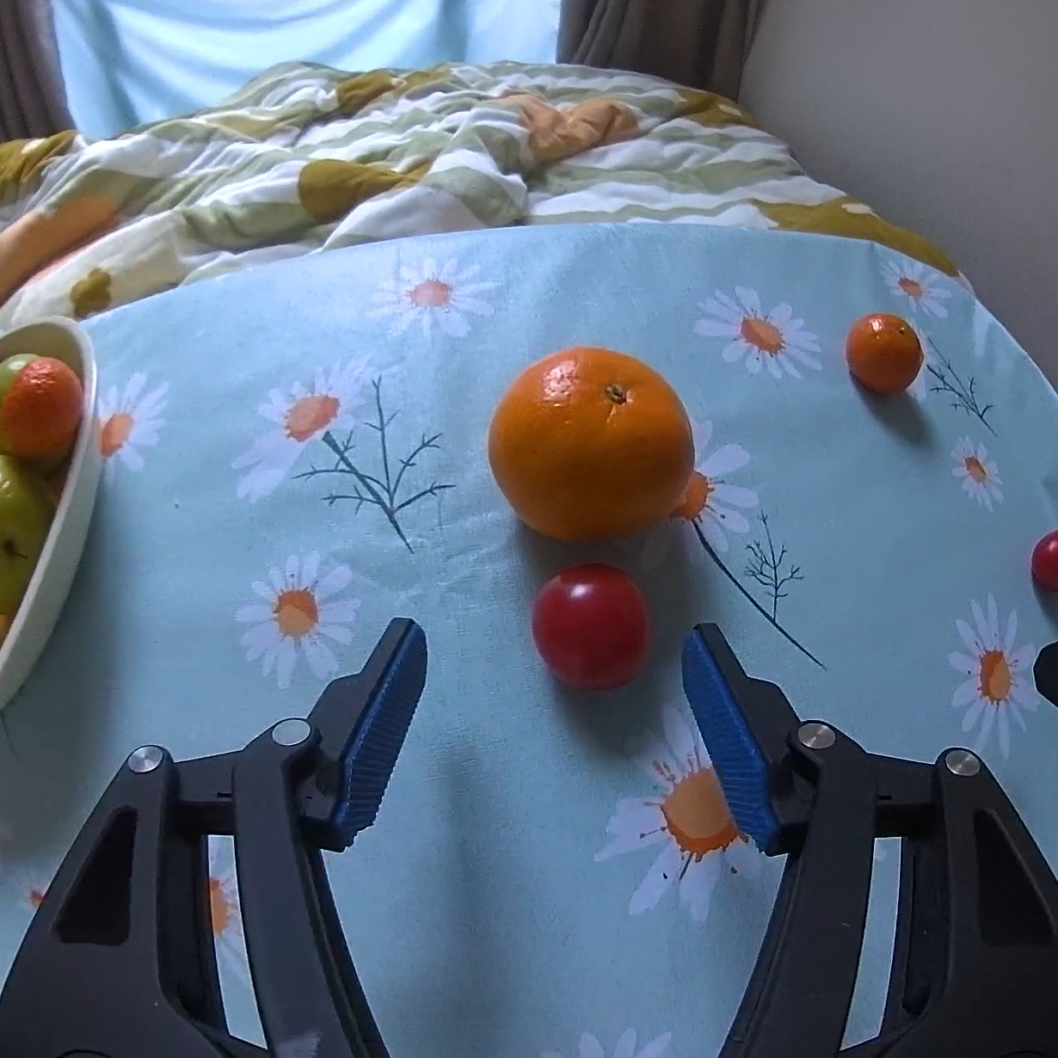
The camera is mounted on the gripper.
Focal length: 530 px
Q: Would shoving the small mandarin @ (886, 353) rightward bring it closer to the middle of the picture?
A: no
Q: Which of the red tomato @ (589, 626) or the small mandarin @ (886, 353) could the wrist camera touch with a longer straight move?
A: the small mandarin
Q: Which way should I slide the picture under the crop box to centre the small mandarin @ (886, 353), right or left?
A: left
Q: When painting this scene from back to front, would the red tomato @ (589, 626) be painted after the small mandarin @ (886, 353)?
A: yes
